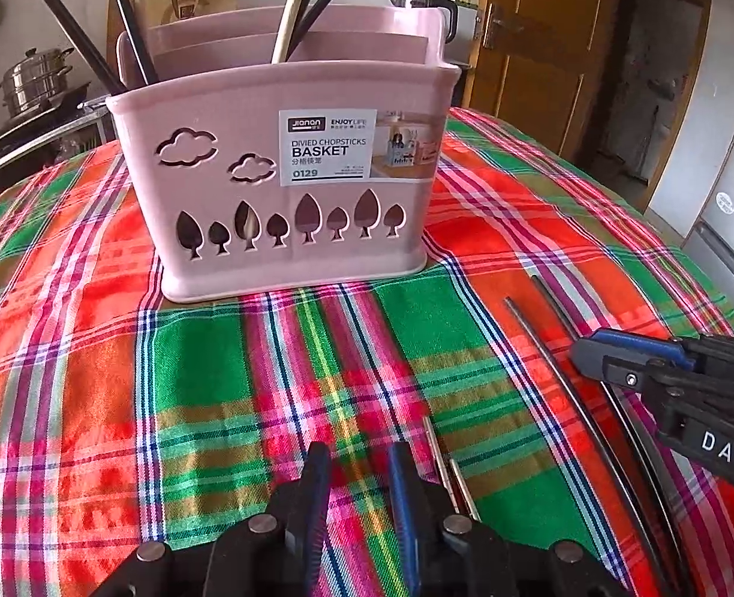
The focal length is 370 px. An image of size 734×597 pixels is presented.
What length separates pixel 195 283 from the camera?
6.75 inches

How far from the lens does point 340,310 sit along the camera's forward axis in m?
0.171

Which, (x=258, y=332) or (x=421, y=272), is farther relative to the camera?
(x=421, y=272)

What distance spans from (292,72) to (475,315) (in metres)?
0.137

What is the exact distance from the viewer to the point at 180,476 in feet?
0.356

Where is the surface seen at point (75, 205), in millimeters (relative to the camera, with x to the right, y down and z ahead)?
(-264, -99, 255)

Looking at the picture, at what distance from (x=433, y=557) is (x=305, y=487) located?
0.040 metres

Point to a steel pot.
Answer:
[36, 83]

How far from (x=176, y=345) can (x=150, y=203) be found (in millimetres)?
65

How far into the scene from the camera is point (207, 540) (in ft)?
0.305

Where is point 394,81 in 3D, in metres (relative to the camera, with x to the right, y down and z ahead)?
(0.011, -0.086, 0.127)

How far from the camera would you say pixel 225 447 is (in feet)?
0.391

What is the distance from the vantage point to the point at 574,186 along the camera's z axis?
332 mm

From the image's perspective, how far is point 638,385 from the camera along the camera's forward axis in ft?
0.397

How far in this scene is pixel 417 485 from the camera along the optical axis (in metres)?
0.087

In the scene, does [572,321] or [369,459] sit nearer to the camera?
[369,459]

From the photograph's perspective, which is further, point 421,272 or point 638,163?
point 638,163

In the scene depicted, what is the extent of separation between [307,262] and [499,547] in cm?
15.1
